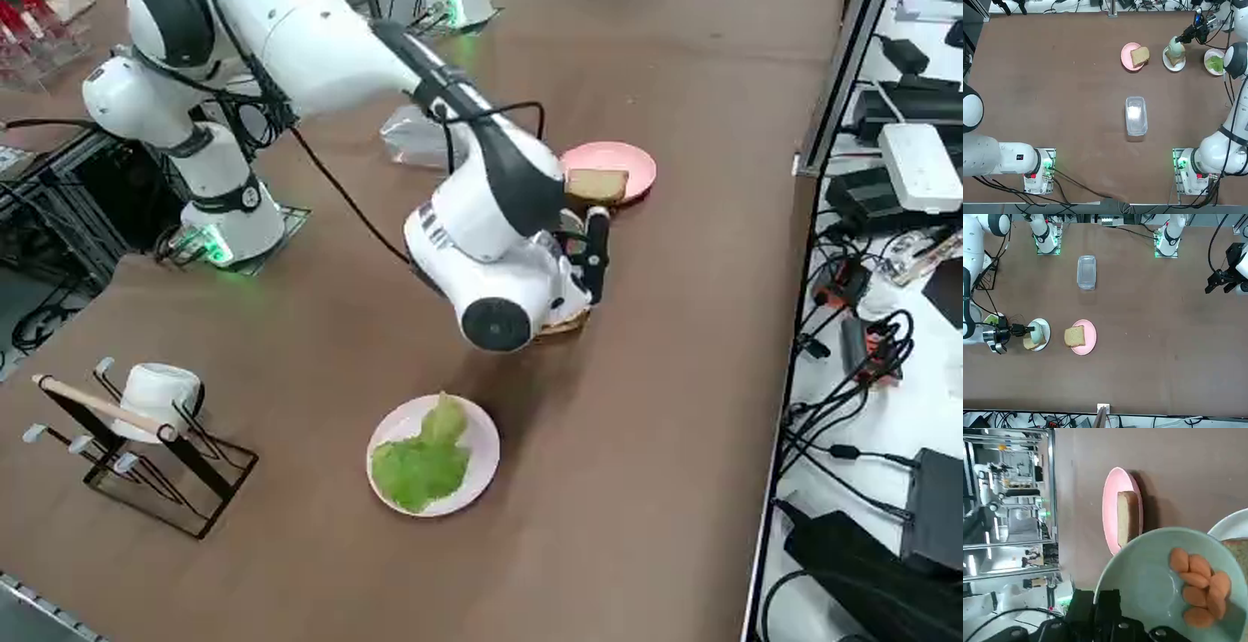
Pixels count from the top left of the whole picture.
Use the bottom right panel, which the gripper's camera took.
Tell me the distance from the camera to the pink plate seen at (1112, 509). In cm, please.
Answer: About 54.6 cm
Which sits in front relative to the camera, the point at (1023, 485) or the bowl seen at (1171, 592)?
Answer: The bowl seen at (1171, 592)
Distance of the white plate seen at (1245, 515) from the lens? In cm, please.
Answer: About 19.7 cm
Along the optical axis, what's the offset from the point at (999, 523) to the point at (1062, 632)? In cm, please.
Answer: About -407.0 cm
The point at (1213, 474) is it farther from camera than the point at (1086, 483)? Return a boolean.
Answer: False
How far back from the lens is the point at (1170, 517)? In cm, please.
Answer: About 34.0 cm
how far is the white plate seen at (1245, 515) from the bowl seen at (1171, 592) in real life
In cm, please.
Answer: About 10.0 cm
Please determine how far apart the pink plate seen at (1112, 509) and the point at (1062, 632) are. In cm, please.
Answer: About 46.1 cm
